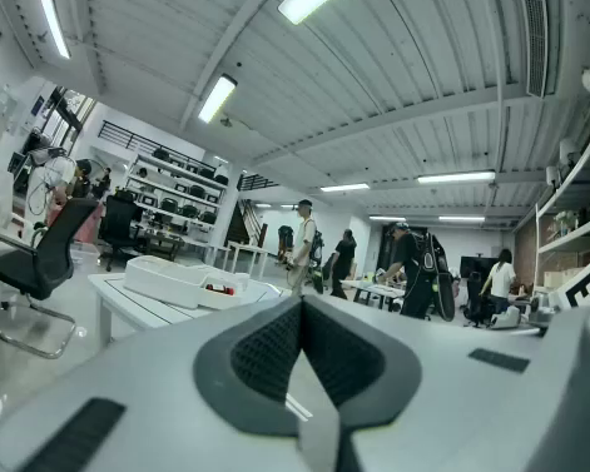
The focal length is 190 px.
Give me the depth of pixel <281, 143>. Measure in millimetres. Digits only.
3404
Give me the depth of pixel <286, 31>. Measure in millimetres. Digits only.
1136
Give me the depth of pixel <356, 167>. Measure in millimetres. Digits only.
3602
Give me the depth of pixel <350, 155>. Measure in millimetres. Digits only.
3244
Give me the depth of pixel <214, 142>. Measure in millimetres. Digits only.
3699
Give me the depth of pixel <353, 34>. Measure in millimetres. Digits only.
1034
